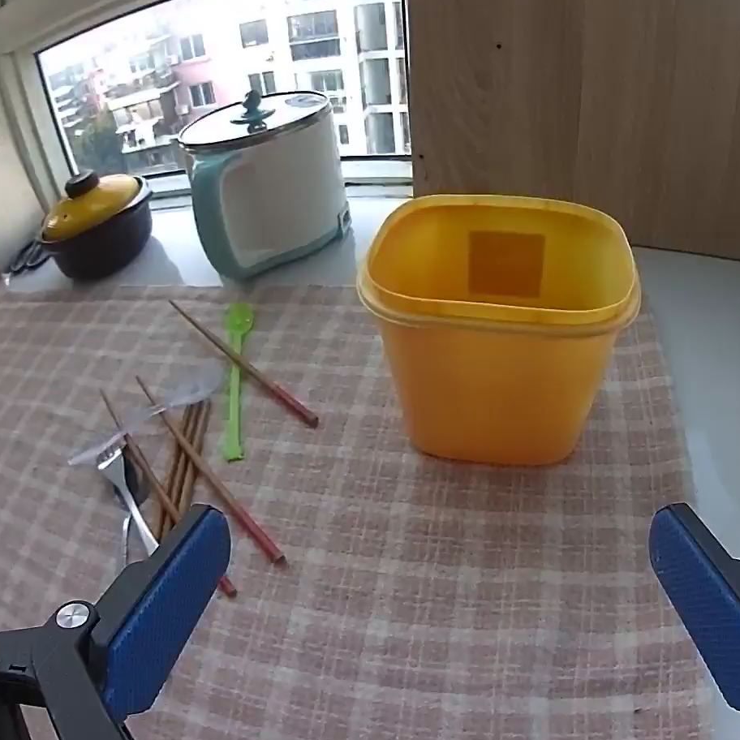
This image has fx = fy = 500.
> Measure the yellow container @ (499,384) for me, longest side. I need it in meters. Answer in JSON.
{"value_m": 0.172}
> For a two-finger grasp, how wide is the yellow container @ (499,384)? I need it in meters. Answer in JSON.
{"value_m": 0.118}
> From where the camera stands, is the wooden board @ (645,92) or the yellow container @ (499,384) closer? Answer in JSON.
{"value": "yellow container"}
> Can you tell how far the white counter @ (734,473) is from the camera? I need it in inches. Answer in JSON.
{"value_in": 12.1}
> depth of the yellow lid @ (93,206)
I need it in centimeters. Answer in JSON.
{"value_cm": 47.5}
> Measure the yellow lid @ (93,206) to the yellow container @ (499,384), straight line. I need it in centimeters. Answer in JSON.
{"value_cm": 53.7}
